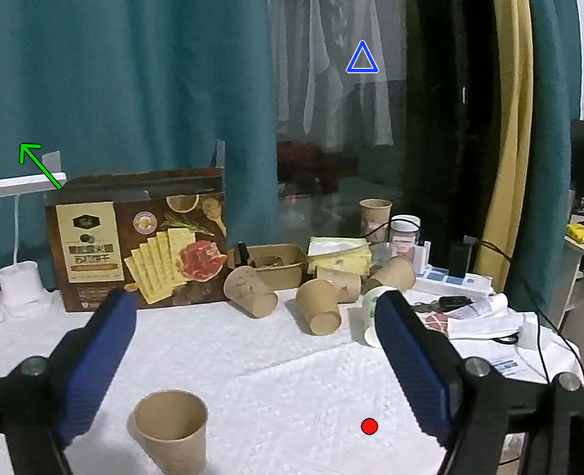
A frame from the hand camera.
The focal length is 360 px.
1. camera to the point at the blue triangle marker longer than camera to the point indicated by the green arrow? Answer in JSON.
{"value": true}
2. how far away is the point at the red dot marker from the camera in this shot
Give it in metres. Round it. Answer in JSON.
{"value_m": 0.39}
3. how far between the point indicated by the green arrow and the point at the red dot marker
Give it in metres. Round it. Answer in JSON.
{"value_m": 0.77}
